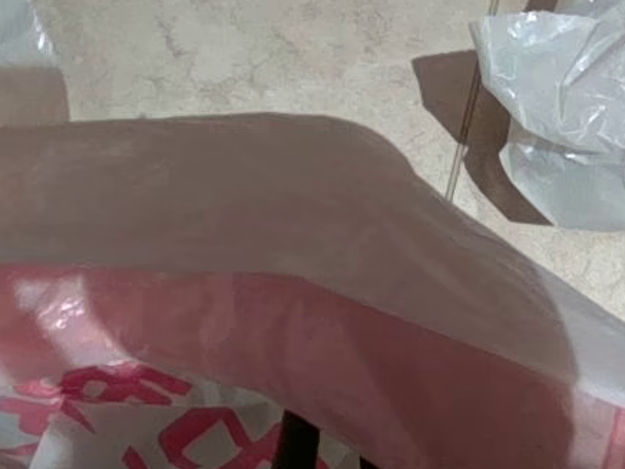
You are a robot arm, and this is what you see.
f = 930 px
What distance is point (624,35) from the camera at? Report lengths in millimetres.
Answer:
284 millimetres
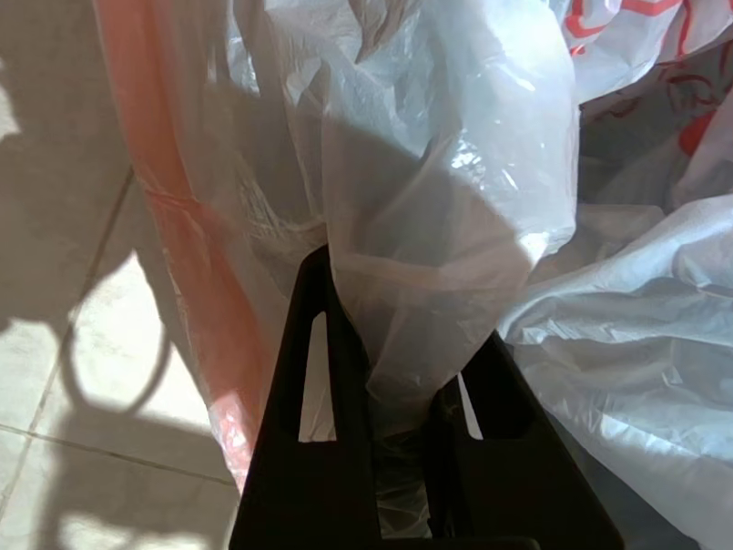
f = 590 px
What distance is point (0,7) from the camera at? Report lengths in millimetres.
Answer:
298 millimetres
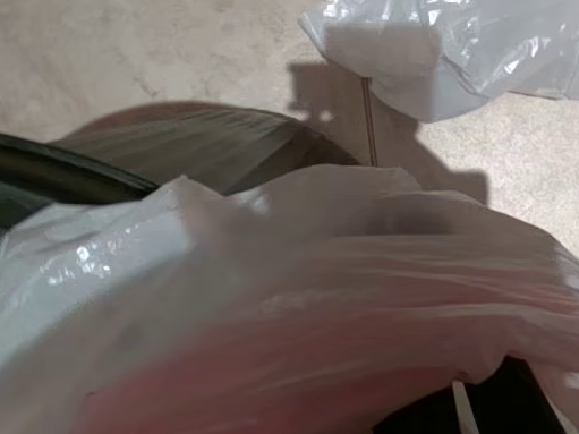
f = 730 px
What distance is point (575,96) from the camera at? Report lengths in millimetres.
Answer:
350 millimetres
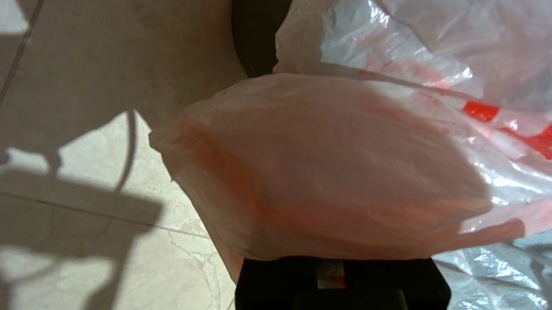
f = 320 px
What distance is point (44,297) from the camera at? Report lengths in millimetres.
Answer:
335 millimetres
